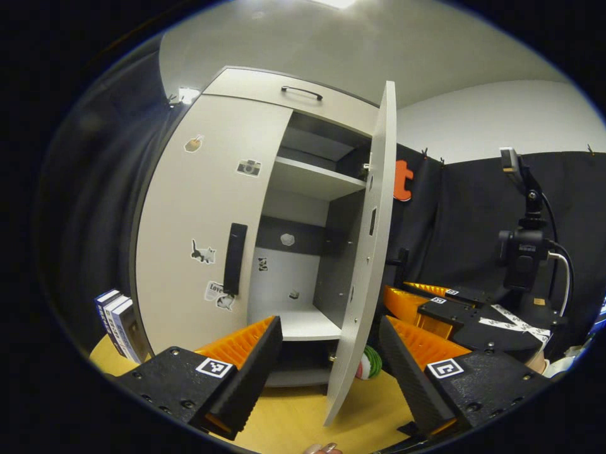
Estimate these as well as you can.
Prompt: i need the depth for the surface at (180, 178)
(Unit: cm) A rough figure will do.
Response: ~34 centimetres

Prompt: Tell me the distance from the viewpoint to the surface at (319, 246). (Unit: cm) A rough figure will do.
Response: ~76 centimetres

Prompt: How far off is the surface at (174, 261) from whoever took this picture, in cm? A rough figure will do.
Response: ~33 centimetres

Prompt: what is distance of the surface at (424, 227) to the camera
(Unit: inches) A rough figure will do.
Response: ~40 inches

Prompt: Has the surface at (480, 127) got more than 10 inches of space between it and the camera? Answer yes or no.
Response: yes

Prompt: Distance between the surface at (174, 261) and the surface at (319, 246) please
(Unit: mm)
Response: ~535 millimetres

